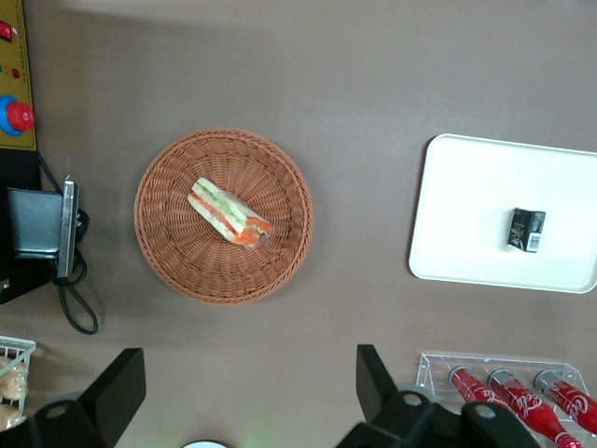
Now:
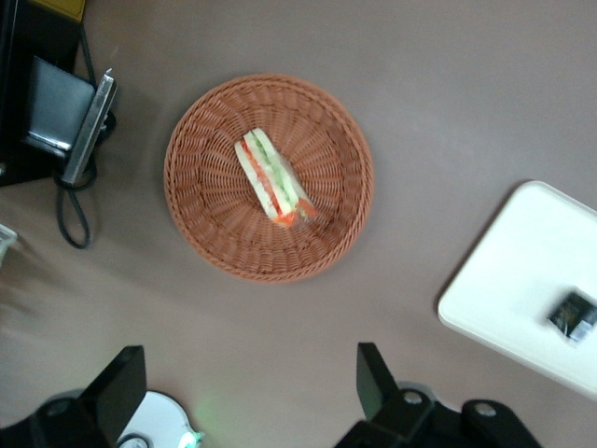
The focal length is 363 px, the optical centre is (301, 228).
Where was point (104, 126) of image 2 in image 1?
[79, 223]
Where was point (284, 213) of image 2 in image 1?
[240, 232]
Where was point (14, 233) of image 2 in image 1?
[33, 342]
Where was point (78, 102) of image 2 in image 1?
[52, 210]
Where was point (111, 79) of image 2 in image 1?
[71, 183]
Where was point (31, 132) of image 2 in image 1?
[22, 248]
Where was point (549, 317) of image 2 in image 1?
[508, 242]
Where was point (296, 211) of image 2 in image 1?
[250, 228]
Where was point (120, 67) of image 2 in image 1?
[78, 172]
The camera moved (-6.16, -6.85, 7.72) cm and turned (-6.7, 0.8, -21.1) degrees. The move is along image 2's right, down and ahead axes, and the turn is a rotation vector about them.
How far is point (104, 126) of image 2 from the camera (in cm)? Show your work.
Same point in image 1: (79, 223)
Lens distortion: small
Corrected for the turn = (79, 223) rotated by (6.7, -0.8, 21.1) degrees = (92, 98)
Disparity in y = 98 - 126 = -28 px
Pixels from centre = 98 - 228 = -130 px
Depth = (focal length * move down - pixels from centre * move ahead) / disparity = (363 * (-6.85) - (-130) * 7.72) / (-28) = (-2486.55 - (-1003.6)) / (-28) = -1482.95 / (-28) = 53.0 cm
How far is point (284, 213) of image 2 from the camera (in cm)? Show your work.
Same point in image 1: (240, 232)
Lens distortion: small
Corrected for the turn = (240, 232) rotated by (6.7, -0.8, 21.1) degrees = (245, 167)
Disparity in y = 167 - 213 = -46 px
Pixels from centre = 167 - 228 = -61 px
Depth = (focal length * move down - pixels from centre * move ahead) / disparity = (363 * (-6.85) - (-61) * 7.72) / (-46) = (-2486.55 - (-470.92)) / (-46) = -2015.63 / (-46) = 43.8 cm
